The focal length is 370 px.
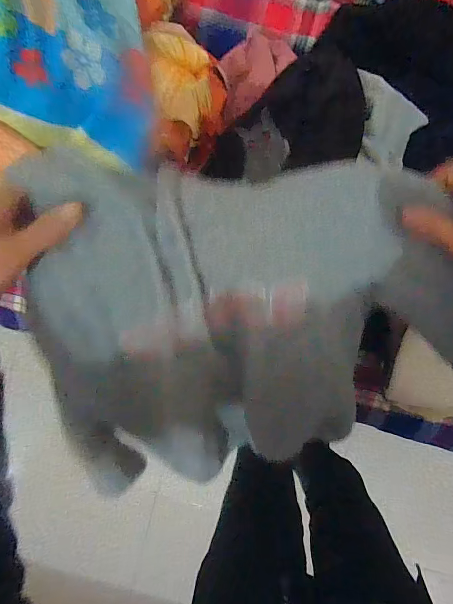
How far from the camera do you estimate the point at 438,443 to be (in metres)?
0.731

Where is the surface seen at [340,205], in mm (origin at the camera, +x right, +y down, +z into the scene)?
(100, -82, 308)

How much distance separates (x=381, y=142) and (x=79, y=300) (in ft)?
1.685

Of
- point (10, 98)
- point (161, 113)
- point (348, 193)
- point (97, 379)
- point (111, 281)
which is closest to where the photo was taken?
point (348, 193)

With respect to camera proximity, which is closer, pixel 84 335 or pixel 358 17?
pixel 84 335

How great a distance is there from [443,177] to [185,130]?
0.461 metres

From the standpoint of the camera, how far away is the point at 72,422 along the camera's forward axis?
39.1cm

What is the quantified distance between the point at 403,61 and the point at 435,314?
557 millimetres

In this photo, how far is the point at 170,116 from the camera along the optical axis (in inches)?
25.31

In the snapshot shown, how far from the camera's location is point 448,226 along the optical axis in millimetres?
285

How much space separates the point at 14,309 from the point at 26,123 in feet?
1.131

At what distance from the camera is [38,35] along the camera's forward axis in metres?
0.529

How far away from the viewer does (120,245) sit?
324mm

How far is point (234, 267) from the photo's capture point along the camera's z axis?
13.12 inches

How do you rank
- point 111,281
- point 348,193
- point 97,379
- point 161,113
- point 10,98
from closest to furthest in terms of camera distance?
point 348,193 < point 111,281 < point 97,379 < point 10,98 < point 161,113

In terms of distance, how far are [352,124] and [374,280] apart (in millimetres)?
356

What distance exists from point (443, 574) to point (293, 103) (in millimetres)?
1056

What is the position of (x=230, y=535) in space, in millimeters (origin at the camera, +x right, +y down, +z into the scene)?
(10, 343, 528)

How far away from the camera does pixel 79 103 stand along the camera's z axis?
0.574m

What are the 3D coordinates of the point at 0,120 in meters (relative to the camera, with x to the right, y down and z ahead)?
(-0.303, -0.247, 0.543)

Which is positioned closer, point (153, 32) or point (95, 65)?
point (95, 65)

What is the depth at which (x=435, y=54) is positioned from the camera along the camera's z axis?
641 mm

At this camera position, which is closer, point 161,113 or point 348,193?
point 348,193
